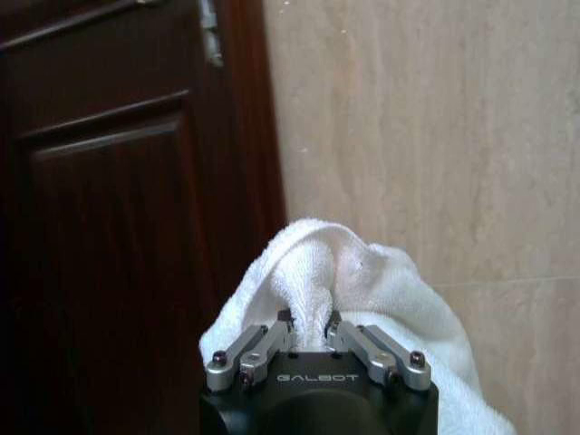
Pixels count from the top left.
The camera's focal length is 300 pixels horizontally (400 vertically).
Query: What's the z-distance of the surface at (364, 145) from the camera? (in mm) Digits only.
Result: 448
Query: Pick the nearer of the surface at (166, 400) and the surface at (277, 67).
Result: surface at (277, 67)
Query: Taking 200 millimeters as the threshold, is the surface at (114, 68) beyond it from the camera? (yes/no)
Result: Yes.
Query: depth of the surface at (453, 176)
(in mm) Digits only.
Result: 429
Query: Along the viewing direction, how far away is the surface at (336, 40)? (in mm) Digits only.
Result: 431
